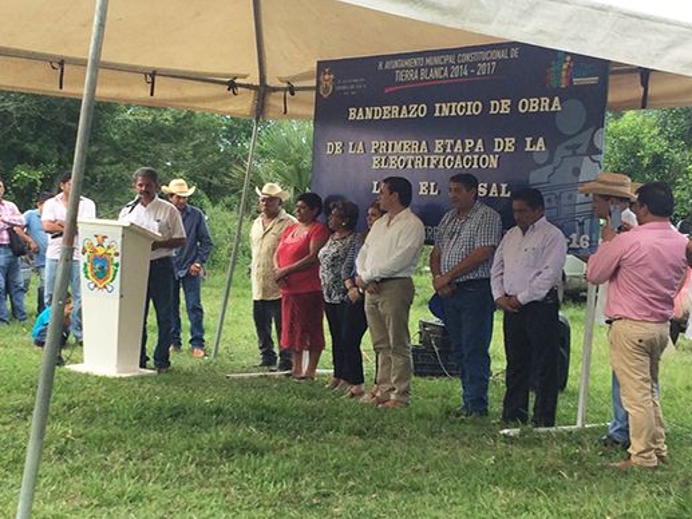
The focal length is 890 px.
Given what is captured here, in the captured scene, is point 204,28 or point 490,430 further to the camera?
point 204,28

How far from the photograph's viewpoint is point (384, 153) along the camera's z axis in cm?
780

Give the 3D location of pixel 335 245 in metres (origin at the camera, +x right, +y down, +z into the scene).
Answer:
(-0.10, -0.13, 7.93)

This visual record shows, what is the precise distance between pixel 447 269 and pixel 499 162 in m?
0.94

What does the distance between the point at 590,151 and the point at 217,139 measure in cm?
2258

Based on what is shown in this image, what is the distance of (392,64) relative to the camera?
7.68 meters

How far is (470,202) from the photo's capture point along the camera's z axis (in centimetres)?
701

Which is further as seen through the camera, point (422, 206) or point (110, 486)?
point (422, 206)

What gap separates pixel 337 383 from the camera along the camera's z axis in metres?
8.15

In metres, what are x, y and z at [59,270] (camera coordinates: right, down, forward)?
(-1.22, 0.05, 3.77)

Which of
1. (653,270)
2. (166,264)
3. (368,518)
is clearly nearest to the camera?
(368,518)

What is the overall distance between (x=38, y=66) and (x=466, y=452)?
5668 mm

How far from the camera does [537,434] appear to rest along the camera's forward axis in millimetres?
6377

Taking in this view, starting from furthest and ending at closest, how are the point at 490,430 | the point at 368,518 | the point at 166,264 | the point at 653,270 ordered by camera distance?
the point at 166,264, the point at 490,430, the point at 653,270, the point at 368,518

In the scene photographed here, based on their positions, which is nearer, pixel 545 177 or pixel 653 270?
pixel 653 270

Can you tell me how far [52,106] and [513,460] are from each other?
2004cm

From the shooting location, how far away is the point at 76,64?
28.2 ft

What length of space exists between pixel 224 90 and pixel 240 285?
921cm

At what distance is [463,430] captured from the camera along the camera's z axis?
21.2 ft

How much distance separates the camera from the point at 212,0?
7.97 m

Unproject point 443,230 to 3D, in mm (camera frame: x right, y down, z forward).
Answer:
(795, -234, 7215)

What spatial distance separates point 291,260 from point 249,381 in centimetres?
120

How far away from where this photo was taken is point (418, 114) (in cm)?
747
